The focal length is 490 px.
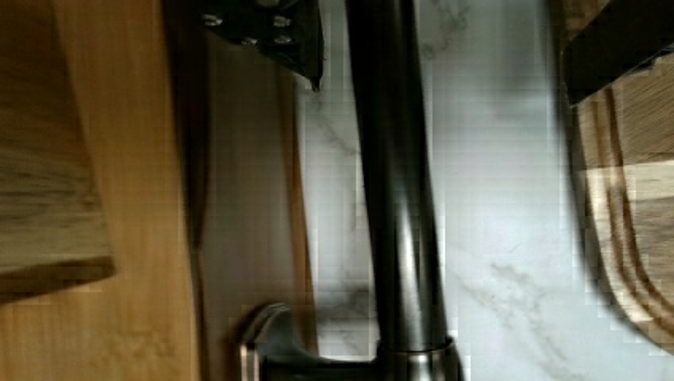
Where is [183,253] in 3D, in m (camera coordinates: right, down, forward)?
(-0.036, 0.015, 0.109)

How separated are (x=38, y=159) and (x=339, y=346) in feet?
0.550

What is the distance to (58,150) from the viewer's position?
0.334 ft

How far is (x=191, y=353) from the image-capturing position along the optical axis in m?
0.109

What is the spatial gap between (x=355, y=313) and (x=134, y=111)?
0.501ft

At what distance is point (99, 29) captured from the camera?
11.1cm

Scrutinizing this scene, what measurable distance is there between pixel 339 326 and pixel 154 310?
134mm

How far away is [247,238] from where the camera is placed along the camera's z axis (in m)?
0.154

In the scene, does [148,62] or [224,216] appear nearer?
[148,62]

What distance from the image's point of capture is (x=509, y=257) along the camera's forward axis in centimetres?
22.2

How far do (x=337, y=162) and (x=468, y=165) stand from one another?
60 millimetres

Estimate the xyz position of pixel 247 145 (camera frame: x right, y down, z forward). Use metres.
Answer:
(-0.032, -0.013, 0.162)

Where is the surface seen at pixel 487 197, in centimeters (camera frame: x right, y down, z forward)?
(6.5, 0.6, 22.3)

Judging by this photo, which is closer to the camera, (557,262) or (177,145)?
(177,145)

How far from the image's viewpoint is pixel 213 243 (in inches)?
4.94

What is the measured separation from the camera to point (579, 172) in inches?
8.21

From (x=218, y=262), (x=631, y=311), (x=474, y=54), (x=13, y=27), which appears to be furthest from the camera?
(x=474, y=54)

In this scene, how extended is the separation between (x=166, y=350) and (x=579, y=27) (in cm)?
19.6

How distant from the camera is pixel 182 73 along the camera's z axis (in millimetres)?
116

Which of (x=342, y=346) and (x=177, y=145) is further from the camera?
(x=342, y=346)

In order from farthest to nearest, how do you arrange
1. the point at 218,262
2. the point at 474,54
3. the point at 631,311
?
1. the point at 474,54
2. the point at 631,311
3. the point at 218,262

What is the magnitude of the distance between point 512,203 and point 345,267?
8.2 cm

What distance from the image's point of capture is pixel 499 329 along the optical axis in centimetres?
22.3
